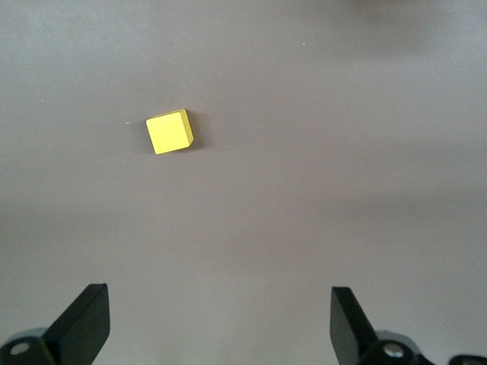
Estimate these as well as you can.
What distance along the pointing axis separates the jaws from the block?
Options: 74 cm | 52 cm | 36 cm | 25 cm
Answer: 36 cm
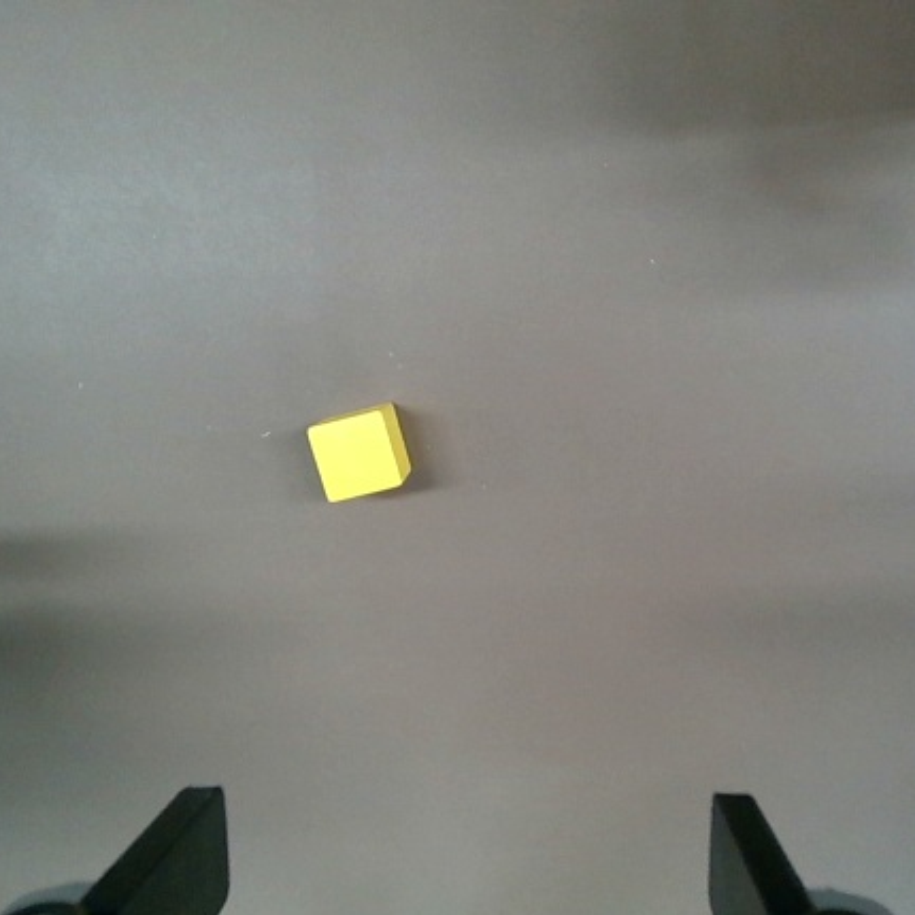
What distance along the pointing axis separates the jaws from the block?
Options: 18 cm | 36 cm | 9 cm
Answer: 36 cm
